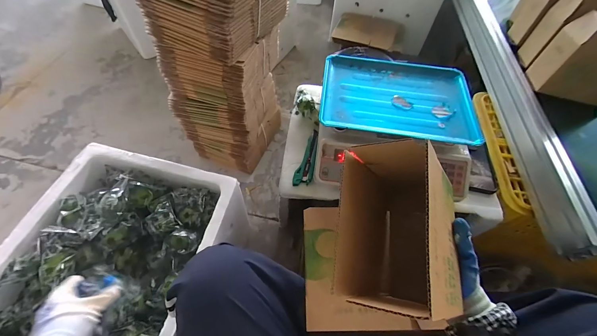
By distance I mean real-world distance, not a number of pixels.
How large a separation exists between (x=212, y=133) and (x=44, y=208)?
16.46 inches

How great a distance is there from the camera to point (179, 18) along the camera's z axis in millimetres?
521

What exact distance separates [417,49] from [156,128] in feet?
4.770

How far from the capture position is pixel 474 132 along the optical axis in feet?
1.820

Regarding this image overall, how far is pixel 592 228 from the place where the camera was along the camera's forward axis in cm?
49.4

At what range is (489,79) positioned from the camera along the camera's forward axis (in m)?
0.870

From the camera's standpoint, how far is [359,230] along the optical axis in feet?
1.161

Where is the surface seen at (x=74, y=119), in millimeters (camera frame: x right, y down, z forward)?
(-936, -202, 1072)

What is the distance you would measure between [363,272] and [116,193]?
19.04 inches

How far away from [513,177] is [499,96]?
305mm

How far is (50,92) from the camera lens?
1.134m

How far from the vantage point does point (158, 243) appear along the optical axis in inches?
21.74

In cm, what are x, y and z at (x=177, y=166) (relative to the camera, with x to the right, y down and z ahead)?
(-27.2, -0.4, 57.6)

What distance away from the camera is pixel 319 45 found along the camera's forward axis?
1502 mm

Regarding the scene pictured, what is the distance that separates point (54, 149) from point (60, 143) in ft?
0.105

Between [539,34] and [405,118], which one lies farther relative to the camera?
[539,34]

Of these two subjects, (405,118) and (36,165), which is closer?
(405,118)

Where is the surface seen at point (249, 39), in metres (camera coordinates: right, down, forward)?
(-0.110, -0.289, 0.576)

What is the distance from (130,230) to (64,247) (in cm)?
10.8

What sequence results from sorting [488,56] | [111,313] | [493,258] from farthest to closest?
[488,56] > [493,258] > [111,313]

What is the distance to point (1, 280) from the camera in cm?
45.9

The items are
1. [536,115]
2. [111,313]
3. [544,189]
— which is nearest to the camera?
[111,313]

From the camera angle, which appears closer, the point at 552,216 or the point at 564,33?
the point at 552,216
